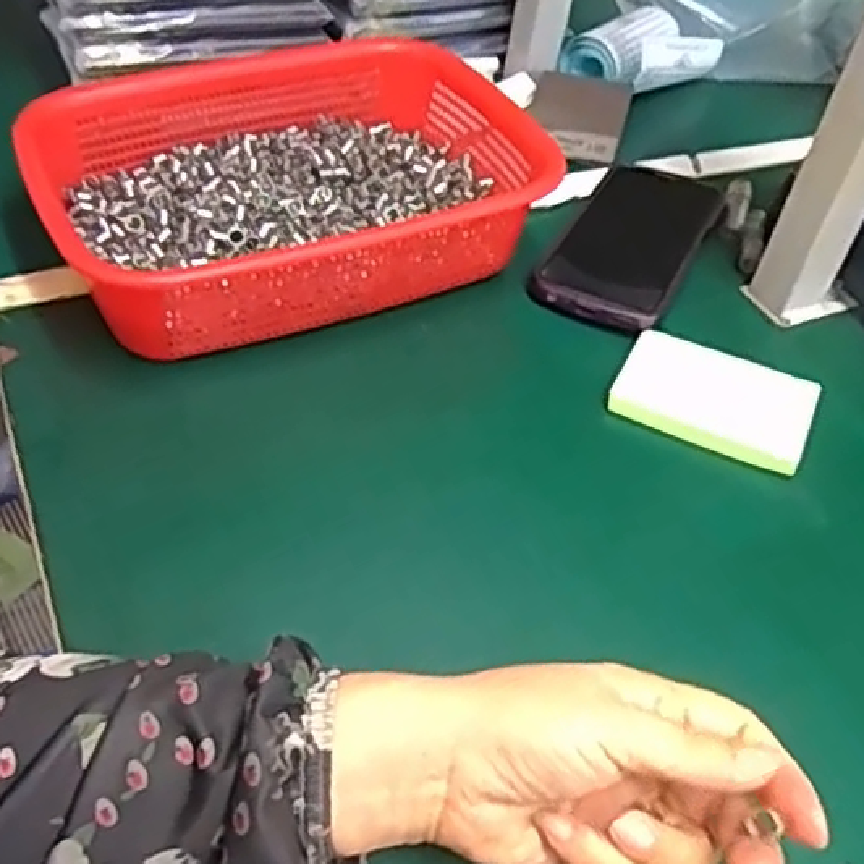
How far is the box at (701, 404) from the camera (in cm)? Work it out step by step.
Edge pixels: (620, 370), (809, 433)
Physical size across the line of sight ~ 10.4 cm
Apparent size = sqrt((809 - 620)**2 + (433 - 370)**2) = 199 px
Focal length ~ 950 px
Depth = focal length * physical size / apparent size = 950 * 10.4 / 199 = 49.6 cm
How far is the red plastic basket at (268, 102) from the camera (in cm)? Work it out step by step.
Edge pixels: (48, 238), (553, 139)
Physical size across the line of sight ~ 30.3 cm
Apparent size = sqrt((553 - 48)**2 + (238 - 139)**2) = 515 px
Depth = focal length * physical size / apparent size = 950 * 30.3 / 515 = 55.9 cm
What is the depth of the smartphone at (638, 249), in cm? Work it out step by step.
Edge pixels: (666, 173), (581, 321)
Physical size across the line of sight ~ 10.5 cm
Apparent size = sqrt((666 - 581)**2 + (321 - 173)**2) = 171 px
Depth = focal length * physical size / apparent size = 950 * 10.5 / 171 = 58.3 cm
